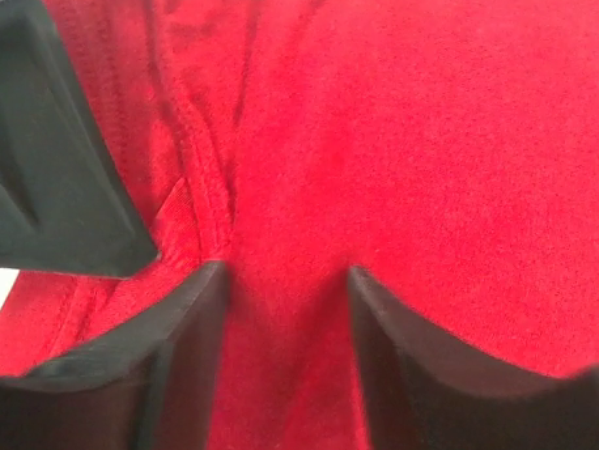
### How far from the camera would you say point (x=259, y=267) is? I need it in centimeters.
14.4

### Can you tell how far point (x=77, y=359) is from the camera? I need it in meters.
0.079

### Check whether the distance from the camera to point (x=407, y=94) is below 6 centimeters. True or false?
false

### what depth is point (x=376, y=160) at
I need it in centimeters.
14.9

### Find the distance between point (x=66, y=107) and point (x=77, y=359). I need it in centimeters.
5.8

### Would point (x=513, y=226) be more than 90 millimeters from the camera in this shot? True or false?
true

